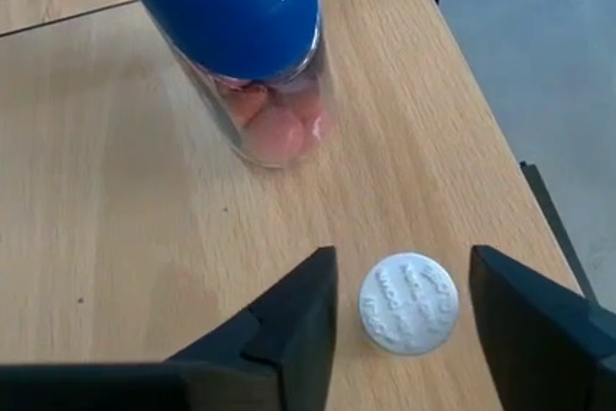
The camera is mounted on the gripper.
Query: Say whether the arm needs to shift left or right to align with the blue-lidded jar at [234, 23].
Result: Left.
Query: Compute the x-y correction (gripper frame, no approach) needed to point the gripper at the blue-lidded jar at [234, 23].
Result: Left: 3.8 centimeters; up: 5.3 centimeters.
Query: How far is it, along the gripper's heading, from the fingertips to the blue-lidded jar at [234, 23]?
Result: 0.8 centimeters.
